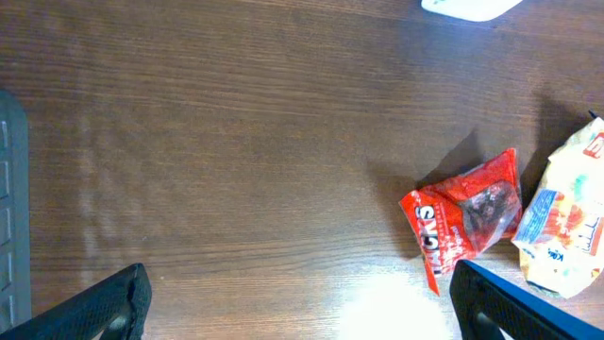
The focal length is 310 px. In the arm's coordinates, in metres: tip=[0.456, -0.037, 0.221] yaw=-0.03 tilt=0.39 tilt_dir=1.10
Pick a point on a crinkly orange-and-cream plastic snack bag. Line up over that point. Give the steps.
Crinkly orange-and-cream plastic snack bag: at (559, 241)
Going straight down, the gripper lands at: (263, 180)
Offset right in the picture ≈ 0.308 m
Offset up in the picture ≈ -0.062 m
Picture right, in the arm's axes = (cos(yaw), sin(yaw)) = (cos(-0.03), sin(-0.03)) = (1.000, -0.030)
Picture up, in the arm's axes = (-sin(yaw), cos(yaw)) = (0.030, 1.000)
Move = offset right × picture right + offset up × picture up = 0.308 × (1.000, -0.030) + (-0.062) × (0.030, 1.000) = (0.306, -0.071) m
New position = tip + move = (0.456, -0.037) + (0.306, -0.071) = (0.762, -0.108) m
Distance to move = √(0.306² + (-0.071)²) = 0.314 m
Lined up before moving (within 0.02 m)? 0.314 ≥ 0.02, so no
